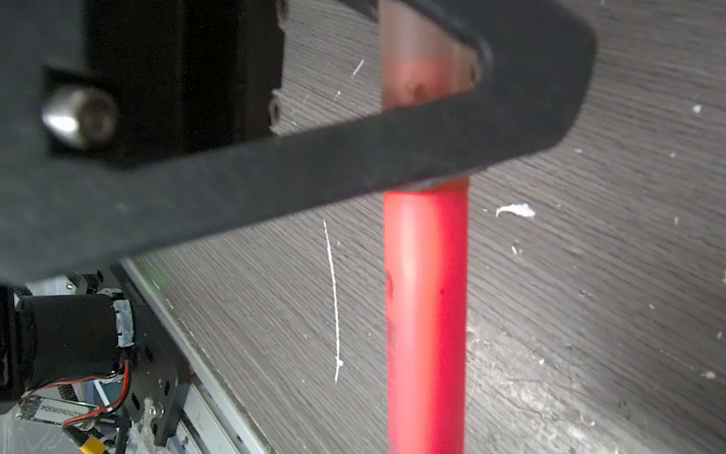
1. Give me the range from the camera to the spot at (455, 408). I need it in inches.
Roughly 2.9 in from the viewpoint.
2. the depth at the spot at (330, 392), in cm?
About 22.6 cm.
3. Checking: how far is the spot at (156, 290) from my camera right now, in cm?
Looks like 36.5 cm.
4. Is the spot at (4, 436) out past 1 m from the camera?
nope
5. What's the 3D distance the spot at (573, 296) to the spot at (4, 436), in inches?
Roughly 29.8 in.
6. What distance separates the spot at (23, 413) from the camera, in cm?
33.8 cm.
